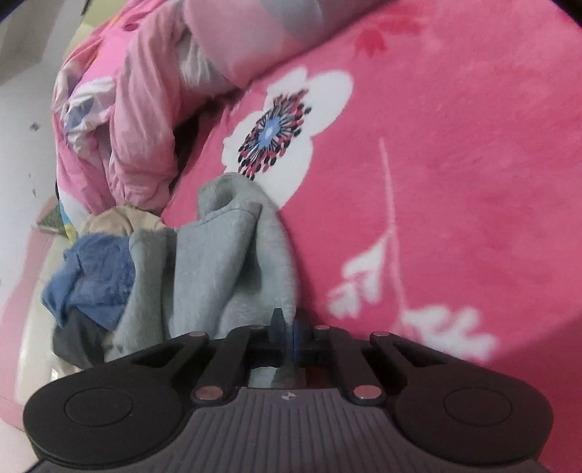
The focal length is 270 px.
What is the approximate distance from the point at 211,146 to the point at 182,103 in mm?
113

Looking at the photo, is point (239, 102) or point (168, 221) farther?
point (168, 221)

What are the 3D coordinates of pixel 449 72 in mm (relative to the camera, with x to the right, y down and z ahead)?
(119, -134, 145)

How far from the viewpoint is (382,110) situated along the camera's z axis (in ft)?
0.615

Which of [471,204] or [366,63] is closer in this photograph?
[471,204]

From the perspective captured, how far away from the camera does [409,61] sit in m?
0.179

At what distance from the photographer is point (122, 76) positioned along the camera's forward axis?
0.399 metres

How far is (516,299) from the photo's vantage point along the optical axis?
0.271 ft

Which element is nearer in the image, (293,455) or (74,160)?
(293,455)

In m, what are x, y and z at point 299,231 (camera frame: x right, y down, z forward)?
(0.008, -0.015, 0.206)

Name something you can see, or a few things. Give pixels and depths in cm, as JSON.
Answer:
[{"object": "pink flowered sheet", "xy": [455, 182], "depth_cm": 12.4}, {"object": "sweatpants", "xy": [233, 255], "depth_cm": 16.4}]

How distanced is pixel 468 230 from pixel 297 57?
1.206 ft

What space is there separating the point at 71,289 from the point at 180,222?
0.326 m

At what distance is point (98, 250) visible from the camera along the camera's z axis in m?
0.567

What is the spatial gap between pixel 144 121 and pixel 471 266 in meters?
0.571

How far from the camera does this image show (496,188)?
0.105 m

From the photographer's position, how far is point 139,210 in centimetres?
65.0

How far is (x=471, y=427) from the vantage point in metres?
0.041
